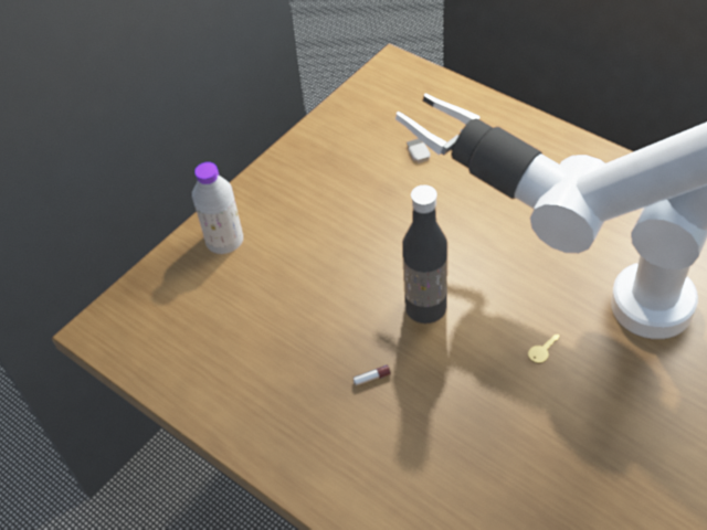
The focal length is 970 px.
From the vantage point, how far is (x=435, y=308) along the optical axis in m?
1.326

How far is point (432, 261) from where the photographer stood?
4.082ft

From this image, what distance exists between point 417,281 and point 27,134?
0.666 metres

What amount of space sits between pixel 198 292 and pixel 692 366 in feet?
2.276

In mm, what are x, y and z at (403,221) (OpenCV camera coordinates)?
(76, -66, 1472)

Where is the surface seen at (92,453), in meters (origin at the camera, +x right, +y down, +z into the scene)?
(-0.547, 0.394, 2.040)

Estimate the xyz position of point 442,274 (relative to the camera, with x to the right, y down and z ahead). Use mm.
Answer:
(117, 12, 1278)

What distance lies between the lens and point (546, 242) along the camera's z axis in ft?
4.045

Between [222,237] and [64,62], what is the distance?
375mm

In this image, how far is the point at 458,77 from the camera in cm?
167.0

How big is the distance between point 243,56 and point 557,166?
815mm

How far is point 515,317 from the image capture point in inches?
52.98

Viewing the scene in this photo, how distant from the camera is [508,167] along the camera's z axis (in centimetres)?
121.7

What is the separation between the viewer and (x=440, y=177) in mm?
1525

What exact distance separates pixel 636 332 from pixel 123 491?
49.81 inches

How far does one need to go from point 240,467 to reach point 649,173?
0.615m

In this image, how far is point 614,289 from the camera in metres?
1.324

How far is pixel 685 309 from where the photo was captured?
1.292 m
